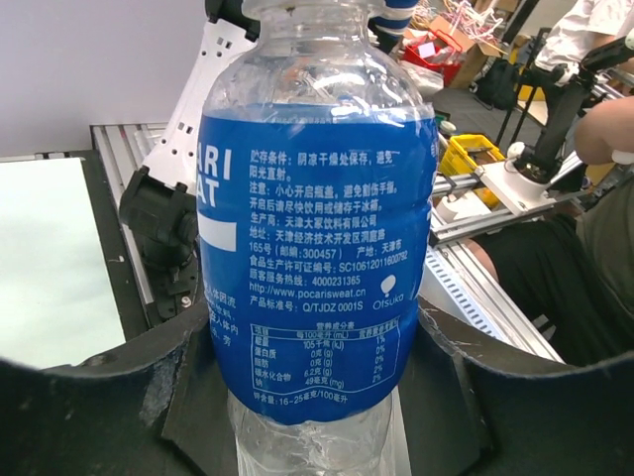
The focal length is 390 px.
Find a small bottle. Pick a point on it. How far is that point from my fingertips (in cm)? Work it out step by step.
Where the fingertips would meet: at (315, 287), depth ≈ 14.9 cm
Small bottle: at (318, 144), depth ≈ 7.5 cm
Ahead = object depth - fingertip depth = 7.5 - 14.9 = -7.4 cm
Right of the fingertips ≈ 0.1 cm
Down from the fingertips ≈ -3.7 cm
Distance = sqrt(ahead^2 + right^2 + down^2) = sqrt((-7.4)^2 + 0.1^2 + (-3.7)^2) = 8.3 cm
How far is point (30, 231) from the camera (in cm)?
51.9
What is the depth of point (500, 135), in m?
2.803
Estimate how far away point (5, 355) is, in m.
0.417
